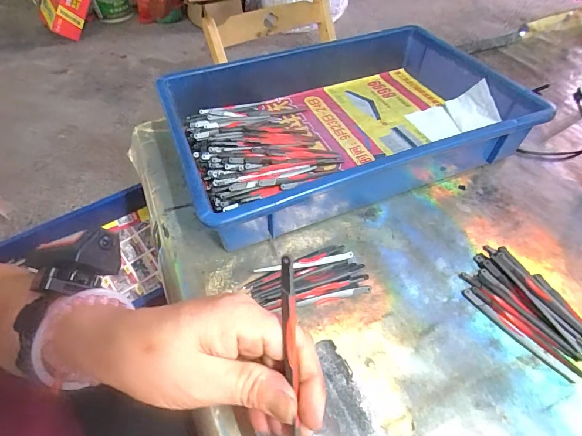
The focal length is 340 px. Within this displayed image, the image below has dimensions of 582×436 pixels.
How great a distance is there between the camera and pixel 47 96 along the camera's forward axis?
167.2cm

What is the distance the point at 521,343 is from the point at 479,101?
0.334 meters

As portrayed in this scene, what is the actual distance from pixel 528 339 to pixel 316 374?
230mm

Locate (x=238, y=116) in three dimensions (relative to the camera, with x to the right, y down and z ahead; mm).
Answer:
(-74, -142, 479)

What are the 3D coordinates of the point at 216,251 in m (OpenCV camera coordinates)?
(-0.081, 0.036, 0.370)

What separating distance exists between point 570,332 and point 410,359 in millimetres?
144

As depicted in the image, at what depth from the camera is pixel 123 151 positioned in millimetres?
1383

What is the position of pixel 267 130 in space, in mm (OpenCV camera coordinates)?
(-31, -117, 454)

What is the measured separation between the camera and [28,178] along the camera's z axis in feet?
4.155

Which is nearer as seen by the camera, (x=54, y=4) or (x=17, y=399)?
(x=17, y=399)

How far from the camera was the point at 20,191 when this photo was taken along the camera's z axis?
1.199m

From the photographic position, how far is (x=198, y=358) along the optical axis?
0.572 ft

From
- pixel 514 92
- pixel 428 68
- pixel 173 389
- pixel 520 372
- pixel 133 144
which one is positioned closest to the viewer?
pixel 173 389

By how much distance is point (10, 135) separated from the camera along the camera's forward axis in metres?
1.540

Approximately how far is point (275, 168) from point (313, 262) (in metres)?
0.118

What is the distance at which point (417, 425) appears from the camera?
10.29 inches

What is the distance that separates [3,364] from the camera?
0.788 ft

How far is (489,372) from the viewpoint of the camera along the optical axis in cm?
28.3

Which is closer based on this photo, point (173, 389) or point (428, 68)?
point (173, 389)

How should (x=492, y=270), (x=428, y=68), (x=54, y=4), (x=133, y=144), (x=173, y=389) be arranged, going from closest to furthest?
(x=173, y=389), (x=492, y=270), (x=133, y=144), (x=428, y=68), (x=54, y=4)

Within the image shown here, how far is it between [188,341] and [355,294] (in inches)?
7.74

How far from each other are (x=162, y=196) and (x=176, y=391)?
30.2 cm
